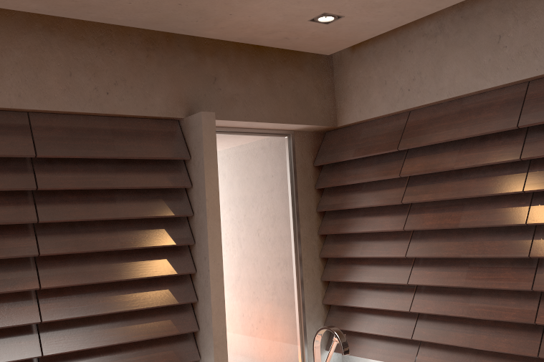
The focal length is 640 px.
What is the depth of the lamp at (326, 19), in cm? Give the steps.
Opposite edges: (310, 21), (342, 16)
Real size ≈ 20.5 cm
Size in the image = sqrt((342 - 310)^2 + (21 - 16)^2) = 32 px
Depth = focal length * real size / size in the image = 640 * 20.5 / 32 = 410.0 cm
